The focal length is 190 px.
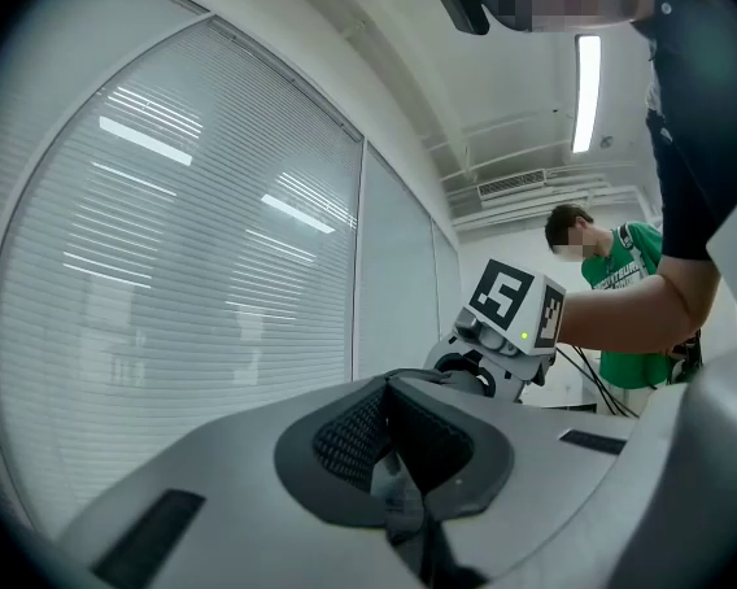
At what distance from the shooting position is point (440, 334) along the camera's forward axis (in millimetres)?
1597

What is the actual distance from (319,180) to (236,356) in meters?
0.70

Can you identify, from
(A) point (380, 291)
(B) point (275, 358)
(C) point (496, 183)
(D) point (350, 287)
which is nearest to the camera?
(B) point (275, 358)

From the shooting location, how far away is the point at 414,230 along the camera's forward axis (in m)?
1.40

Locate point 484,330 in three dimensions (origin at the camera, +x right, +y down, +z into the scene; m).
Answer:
(0.113, 0.037, 0.172)

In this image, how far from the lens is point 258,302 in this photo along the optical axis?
53.0 cm

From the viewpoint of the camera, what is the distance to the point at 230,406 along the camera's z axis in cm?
42.8

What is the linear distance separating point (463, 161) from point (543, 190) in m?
1.06

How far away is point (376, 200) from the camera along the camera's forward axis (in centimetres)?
103.1

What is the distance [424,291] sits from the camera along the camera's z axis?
1419 millimetres

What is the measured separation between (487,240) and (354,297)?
256.0cm

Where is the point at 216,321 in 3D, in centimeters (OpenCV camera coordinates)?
(-38.6, 7.2, 43.5)

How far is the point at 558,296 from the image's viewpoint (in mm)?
120

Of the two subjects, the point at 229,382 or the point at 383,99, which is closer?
the point at 229,382

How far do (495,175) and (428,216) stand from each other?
158.1 centimetres

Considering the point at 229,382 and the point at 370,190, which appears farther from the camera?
the point at 370,190

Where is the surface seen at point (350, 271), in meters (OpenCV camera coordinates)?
(-0.075, -0.096, 0.827)

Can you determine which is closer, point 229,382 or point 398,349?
point 229,382

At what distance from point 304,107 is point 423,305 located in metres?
1.38

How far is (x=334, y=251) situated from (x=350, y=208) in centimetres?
25.0

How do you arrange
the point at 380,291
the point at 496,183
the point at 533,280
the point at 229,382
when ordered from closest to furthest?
the point at 533,280
the point at 229,382
the point at 380,291
the point at 496,183

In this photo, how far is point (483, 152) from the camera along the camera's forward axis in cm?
185.0

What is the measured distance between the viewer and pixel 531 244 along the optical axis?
2150 mm
